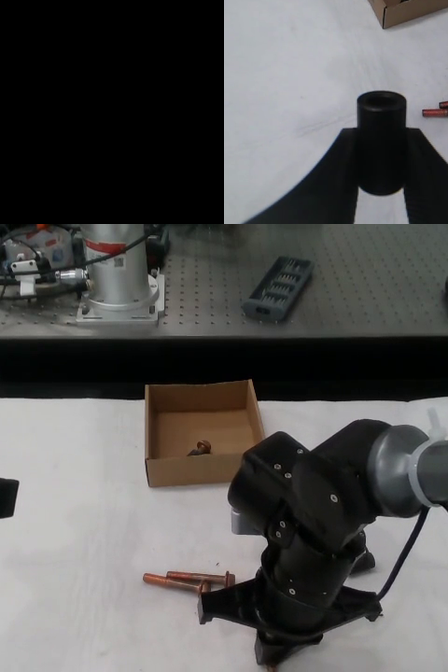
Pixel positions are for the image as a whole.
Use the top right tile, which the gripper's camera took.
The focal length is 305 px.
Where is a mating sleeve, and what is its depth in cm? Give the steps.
Position in the image: (381, 148)
Edge pixels: (381, 91), (381, 195)
Size in pixels = 195 - 91 = 104 px
Physical size ≈ 3.7 cm
Depth = focal length × physical size / size in pixels = 305 × 3.7 / 104 = 10.9 cm
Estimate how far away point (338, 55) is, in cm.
40.7
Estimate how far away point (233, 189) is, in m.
0.328
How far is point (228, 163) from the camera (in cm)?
34.0
